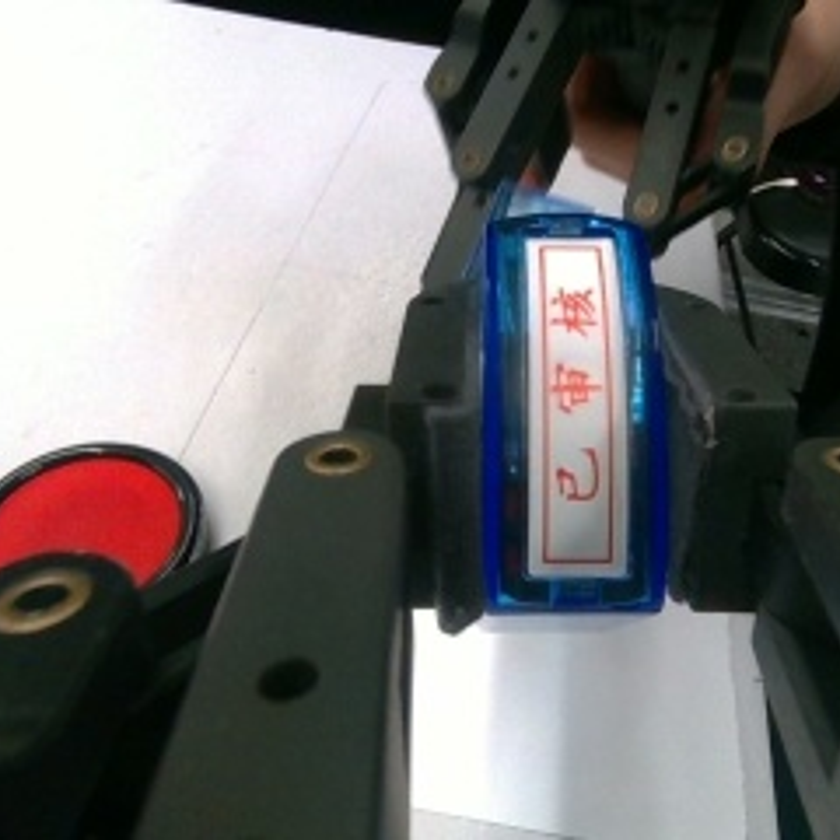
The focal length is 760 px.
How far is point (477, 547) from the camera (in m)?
0.094
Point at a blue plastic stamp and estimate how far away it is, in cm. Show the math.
Location: (572, 372)
Opposite edges: (575, 215), (575, 610)
Size in the image = 610 − 215 = 395 px
Real size ≈ 5.5 cm
Depth = focal length × real size / size in the image = 760 × 5.5 / 395 = 10.6 cm
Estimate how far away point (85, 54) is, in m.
0.434
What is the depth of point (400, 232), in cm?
36.0
